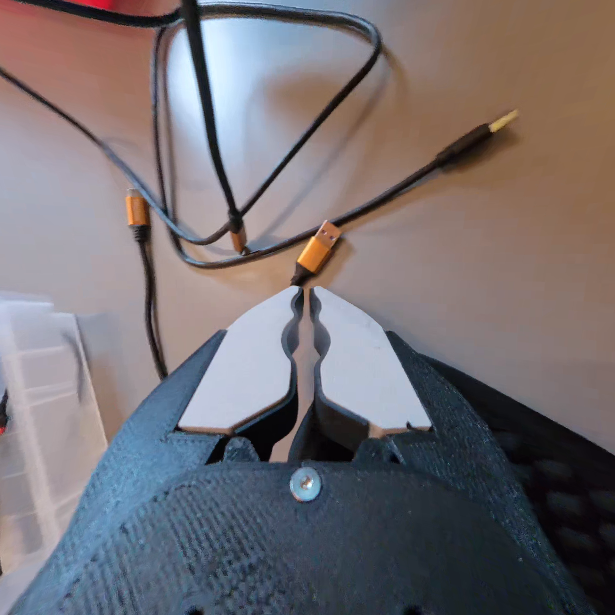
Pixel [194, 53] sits 3.3 in from the camera.
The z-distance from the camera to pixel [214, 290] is 7.1 in.
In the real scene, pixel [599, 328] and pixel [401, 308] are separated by 3.7 in, point to point.
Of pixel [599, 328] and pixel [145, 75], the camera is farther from pixel [145, 75].
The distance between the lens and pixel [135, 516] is 1.8 in.
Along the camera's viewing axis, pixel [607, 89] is 5.0 in out.
